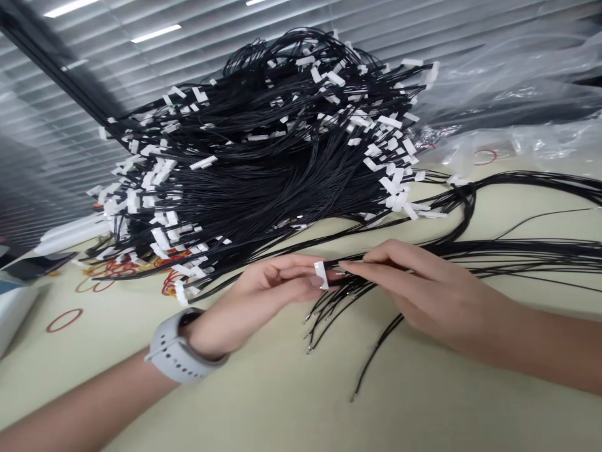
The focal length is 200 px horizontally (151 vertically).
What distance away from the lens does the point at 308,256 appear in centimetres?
18.9

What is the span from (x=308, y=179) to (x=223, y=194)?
119 millimetres

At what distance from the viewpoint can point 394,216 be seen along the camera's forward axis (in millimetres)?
280

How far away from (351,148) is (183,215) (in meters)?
0.258

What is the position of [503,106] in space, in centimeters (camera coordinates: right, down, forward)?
(36.0, -28.1, 34.1)

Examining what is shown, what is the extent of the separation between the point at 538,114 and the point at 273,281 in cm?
55.8

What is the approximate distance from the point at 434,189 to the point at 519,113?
249mm

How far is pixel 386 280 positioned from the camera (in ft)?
0.429

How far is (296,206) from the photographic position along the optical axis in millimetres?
283

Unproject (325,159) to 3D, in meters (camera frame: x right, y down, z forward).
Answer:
(0.036, -0.126, 0.279)

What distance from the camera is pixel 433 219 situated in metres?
0.252

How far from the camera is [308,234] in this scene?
28.1 cm

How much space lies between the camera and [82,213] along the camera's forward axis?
1.914 feet

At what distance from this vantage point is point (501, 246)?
0.642 feet

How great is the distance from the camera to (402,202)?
0.796ft

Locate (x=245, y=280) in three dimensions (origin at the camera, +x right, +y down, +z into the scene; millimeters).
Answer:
(-48, 63, 173)

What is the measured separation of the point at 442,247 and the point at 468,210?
97 mm
